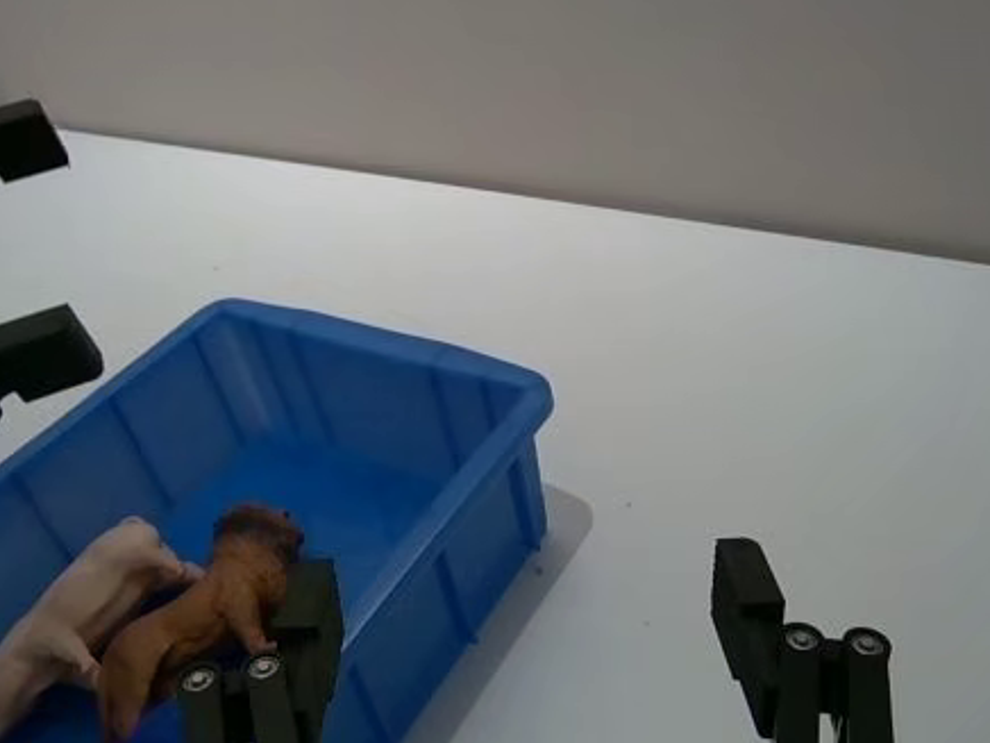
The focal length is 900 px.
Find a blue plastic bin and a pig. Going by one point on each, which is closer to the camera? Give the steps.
Blue plastic bin: at (391, 437), depth ≈ 38.5 cm
Pig: at (128, 562), depth ≈ 32.0 cm
Compare the depths: 32.0 < 38.5
Closer to the camera: pig
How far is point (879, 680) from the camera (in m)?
0.142
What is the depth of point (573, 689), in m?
0.306
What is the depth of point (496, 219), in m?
0.569
